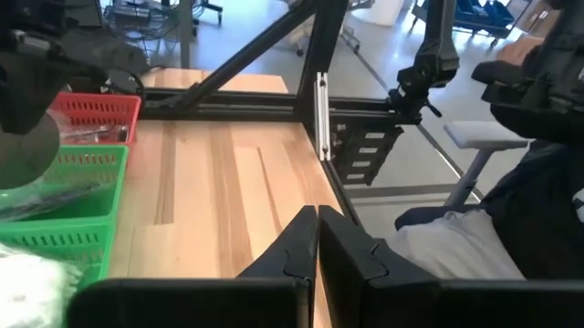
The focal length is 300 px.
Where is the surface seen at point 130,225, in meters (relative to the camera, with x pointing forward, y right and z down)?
(0.350, -0.195, 0.070)

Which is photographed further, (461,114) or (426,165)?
(461,114)

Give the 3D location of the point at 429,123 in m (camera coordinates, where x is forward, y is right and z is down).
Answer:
(2.533, 1.165, -0.374)

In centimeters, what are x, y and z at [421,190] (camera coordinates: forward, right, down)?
(185.1, 79.9, 15.1)

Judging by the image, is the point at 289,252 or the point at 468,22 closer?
the point at 289,252

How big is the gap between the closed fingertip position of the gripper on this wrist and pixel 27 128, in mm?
269

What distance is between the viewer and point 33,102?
0.232 m

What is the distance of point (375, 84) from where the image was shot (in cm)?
283.2

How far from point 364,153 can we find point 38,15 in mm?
582

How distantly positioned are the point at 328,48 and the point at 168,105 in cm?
28.5

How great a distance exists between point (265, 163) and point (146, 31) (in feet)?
7.610

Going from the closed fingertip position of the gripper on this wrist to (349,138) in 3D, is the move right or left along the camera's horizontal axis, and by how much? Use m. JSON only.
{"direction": "right", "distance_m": 0.110}

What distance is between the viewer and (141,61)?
24.5 cm

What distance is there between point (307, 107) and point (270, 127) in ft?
0.255

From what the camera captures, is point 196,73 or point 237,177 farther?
point 196,73

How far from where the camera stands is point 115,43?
0.212 m

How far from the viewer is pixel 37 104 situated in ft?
0.769

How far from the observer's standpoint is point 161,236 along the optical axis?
1.140 ft

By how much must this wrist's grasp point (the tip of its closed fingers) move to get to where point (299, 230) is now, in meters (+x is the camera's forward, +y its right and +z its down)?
(-0.028, -0.008, -0.002)

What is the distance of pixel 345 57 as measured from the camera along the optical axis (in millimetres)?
3164

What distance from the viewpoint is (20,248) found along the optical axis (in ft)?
0.869

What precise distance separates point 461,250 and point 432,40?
1.503 ft

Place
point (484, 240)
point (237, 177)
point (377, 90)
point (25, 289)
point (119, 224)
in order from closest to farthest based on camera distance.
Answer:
point (25, 289) < point (119, 224) < point (237, 177) < point (484, 240) < point (377, 90)

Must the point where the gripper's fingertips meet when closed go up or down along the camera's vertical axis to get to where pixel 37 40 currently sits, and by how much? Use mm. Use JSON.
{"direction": "up", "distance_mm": 108}

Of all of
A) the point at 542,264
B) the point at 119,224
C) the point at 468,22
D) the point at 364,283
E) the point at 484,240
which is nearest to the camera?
the point at 364,283

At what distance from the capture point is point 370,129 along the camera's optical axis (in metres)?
0.634

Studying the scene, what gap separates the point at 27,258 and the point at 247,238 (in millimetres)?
209
